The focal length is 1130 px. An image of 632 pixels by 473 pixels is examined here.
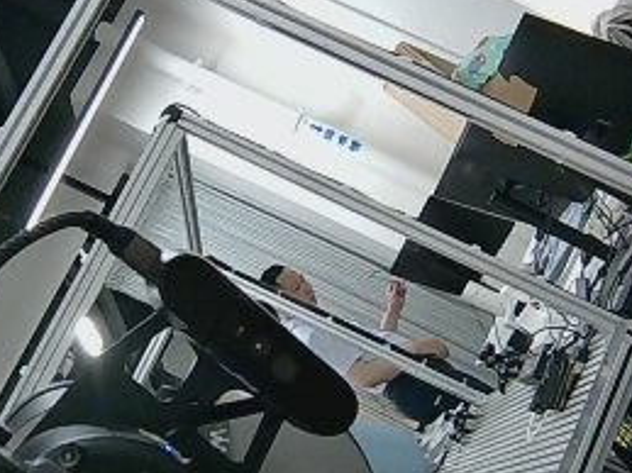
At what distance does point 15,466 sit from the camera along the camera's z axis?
37.7 cm

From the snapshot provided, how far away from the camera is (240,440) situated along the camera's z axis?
475mm

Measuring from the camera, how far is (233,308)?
41.7 centimetres

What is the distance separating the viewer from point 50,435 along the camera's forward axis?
16.45 inches

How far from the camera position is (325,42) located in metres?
1.455

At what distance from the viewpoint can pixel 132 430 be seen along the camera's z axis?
427 millimetres
